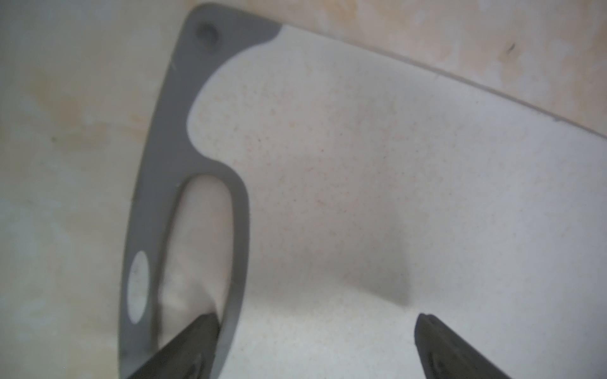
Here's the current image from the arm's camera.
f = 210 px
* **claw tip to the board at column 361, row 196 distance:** 5.6cm
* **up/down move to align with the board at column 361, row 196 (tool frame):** up: 4.8cm
